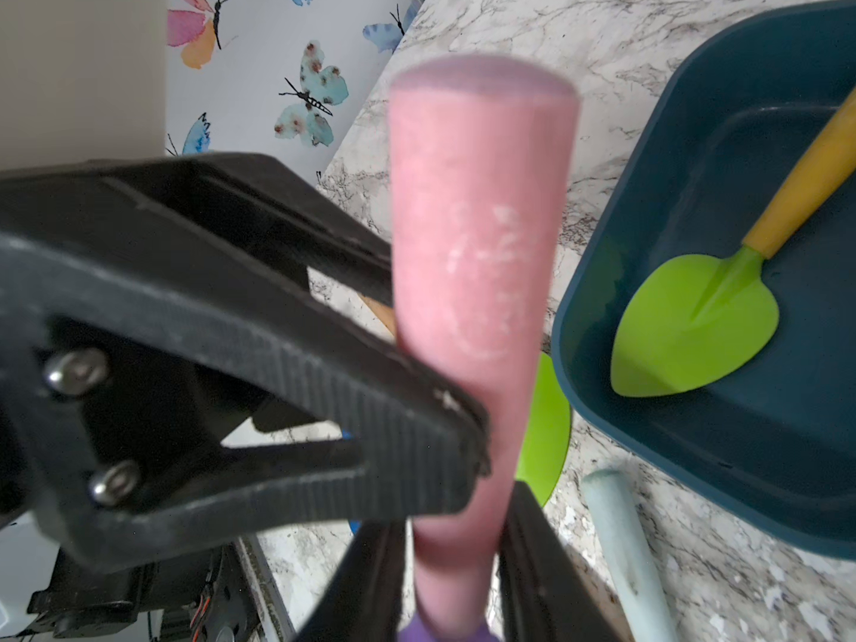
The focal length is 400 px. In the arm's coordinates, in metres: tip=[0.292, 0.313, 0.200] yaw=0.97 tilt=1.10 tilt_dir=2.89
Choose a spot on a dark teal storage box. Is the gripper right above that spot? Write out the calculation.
Dark teal storage box: pixel (850, 441)
Where the gripper would land: (442, 510)
Error right in the picture ≈ 0.108 m
Error up in the picture ≈ 0.033 m
Picture right, in the arm's axes = (cos(yaw), sin(yaw)) = (cos(0.97), sin(0.97)) = (0.565, 0.825)
Picture up, in the arm's axes = (-sin(yaw), cos(yaw)) = (-0.825, 0.565)
Move = error right · picture right + error up · picture up = 0.108 · (0.565, 0.825) + 0.033 · (-0.825, 0.565) = (0.034, 0.108) m
New position = tip + move = (0.292, 0.313) + (0.034, 0.108) = (0.326, 0.421) m
Distance to move = √(0.034² + 0.108²) = 0.113 m
Lined up (within 0.02 m)? 0.113 ≥ 0.02, so no
